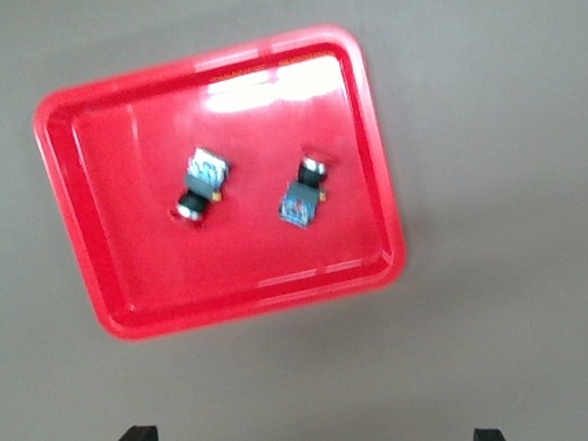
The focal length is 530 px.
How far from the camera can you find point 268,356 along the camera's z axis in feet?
1.96

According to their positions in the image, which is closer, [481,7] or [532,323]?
[481,7]

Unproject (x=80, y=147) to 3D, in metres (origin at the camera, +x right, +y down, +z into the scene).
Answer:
(-0.221, -0.075, 0.583)

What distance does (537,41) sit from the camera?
1.679ft

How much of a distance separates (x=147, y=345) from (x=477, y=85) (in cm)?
45.2

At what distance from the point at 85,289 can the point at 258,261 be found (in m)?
0.20

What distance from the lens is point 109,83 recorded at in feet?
1.79

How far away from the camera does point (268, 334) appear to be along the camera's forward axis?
0.59 meters

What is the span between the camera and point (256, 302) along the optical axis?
56.3 cm

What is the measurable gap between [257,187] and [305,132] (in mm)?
76

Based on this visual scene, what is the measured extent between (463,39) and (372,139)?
0.448ft

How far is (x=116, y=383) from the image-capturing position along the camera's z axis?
622mm

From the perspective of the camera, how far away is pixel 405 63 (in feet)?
1.74

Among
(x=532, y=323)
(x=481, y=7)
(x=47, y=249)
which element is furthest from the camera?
(x=47, y=249)

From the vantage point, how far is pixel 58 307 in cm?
61.5

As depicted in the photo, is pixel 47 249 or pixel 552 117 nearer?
pixel 552 117

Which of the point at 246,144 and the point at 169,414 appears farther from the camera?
the point at 169,414

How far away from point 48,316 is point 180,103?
0.28m

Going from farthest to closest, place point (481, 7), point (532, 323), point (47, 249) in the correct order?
1. point (47, 249)
2. point (532, 323)
3. point (481, 7)

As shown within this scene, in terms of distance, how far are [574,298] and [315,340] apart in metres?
0.29

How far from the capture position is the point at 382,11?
0.53 meters

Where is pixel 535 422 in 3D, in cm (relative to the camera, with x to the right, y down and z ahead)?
(27.4, 23.1, 57.2)

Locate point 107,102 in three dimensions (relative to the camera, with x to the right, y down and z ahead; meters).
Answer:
(-0.186, -0.119, 0.563)
